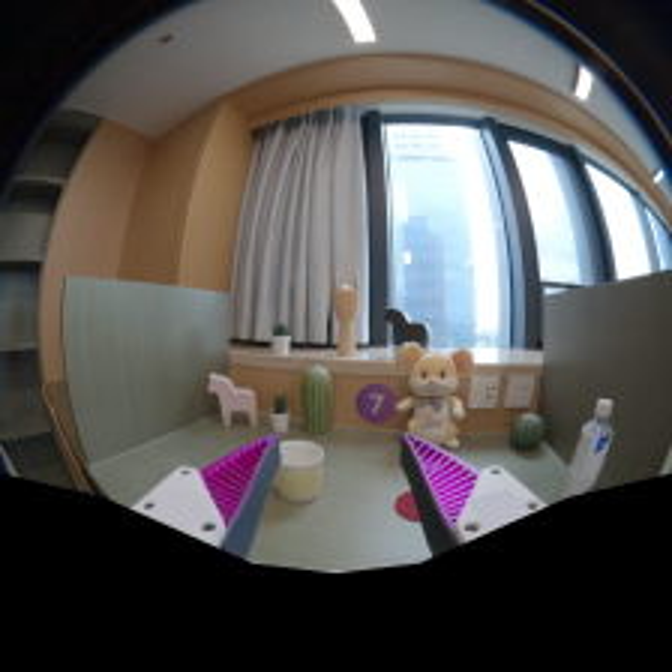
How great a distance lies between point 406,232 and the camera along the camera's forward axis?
1.280 metres

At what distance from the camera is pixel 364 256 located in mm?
1086

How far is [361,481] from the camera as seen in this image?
45.5cm

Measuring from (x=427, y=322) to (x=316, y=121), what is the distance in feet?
4.159

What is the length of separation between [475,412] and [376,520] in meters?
0.448

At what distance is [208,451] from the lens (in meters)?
0.529

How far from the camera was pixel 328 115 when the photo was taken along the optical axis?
104.0 centimetres

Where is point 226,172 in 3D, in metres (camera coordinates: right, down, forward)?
(-0.558, -0.823, 1.052)

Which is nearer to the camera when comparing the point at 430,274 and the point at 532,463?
the point at 532,463

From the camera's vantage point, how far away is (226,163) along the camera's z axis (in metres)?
1.035

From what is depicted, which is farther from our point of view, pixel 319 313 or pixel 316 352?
pixel 319 313

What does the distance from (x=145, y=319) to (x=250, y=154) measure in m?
1.226

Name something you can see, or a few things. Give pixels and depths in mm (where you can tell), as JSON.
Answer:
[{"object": "white toy horse", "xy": [229, 394], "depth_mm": 687}, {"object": "purple clock", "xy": [373, 400], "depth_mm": 710}, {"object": "grey-green table", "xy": [337, 517], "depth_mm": 344}, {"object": "teddy bear", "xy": [433, 391], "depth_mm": 568}, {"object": "white cup", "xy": [298, 469], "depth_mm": 366}, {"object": "blue label", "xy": [592, 445]}]

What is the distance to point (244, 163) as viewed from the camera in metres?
1.165

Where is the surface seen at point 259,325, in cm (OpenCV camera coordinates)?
(-31.6, -4.0, 104.3)

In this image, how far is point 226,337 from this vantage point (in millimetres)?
832

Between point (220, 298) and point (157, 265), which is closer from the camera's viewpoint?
point (220, 298)

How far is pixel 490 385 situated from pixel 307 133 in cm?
141.9
